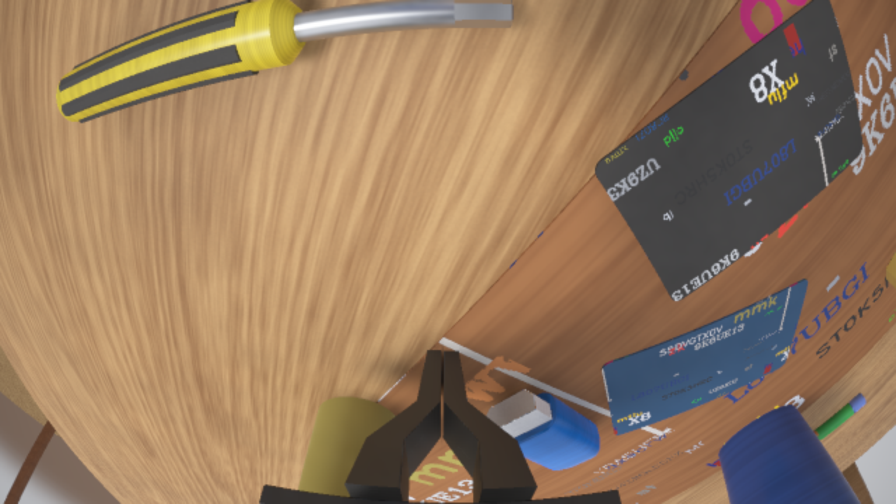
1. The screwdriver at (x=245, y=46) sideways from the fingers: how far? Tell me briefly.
Probably 3.4 cm left.
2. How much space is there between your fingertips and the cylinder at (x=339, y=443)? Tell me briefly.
Roughly 4.1 cm.
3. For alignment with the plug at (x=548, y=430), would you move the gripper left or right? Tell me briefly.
Right for the plug at (x=548, y=430).
